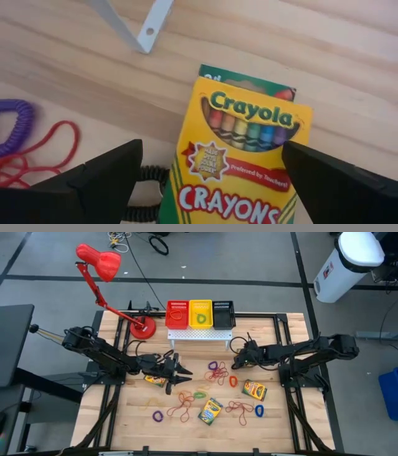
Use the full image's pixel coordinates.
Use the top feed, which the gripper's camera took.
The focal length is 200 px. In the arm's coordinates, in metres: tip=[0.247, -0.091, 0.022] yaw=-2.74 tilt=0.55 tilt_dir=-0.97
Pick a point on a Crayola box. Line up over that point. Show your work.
Crayola box: at (236, 155)
Spot straight below the gripper: (217, 148)
Error right in the image: about 0.011 m
Error up in the image: about -0.003 m
Image right, in the arm's axes = (cos(yaw), sin(yaw)) = (cos(-2.74), sin(-2.74)) = (-0.920, -0.391)
Image up, in the arm's axes = (-sin(yaw), cos(yaw)) = (0.391, -0.920)
Move = error right * image right + error up * image up = 0.011 * (-0.920, -0.391) + (-0.003) * (0.391, -0.920) = (-0.011, -0.002) m
Goal = tip + move = (0.247, -0.091) + (-0.011, -0.002) = (0.236, -0.093) m
Distance to move = sqrt((-0.011)^2 + (-0.002)^2) = 0.011 m
Lined up before the move (within 0.02 m)? 0.011 < 0.02, so yes
